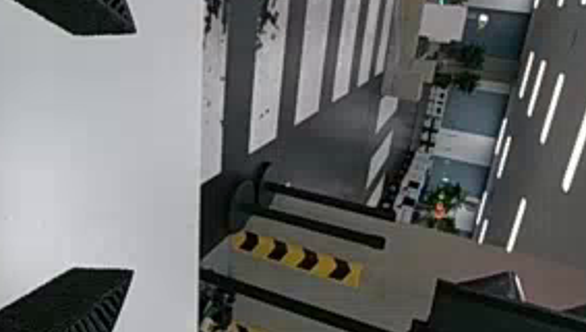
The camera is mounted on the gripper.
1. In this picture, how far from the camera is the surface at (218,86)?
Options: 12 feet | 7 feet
7 feet
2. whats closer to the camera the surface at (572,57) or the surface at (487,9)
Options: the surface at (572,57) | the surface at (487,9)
the surface at (572,57)
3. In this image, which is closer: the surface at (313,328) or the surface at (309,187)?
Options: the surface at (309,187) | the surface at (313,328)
the surface at (313,328)
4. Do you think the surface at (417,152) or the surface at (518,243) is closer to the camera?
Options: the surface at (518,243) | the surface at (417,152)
the surface at (518,243)
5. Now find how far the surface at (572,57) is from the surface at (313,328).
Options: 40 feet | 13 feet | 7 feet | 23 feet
23 feet
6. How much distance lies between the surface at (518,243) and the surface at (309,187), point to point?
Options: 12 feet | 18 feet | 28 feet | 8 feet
18 feet
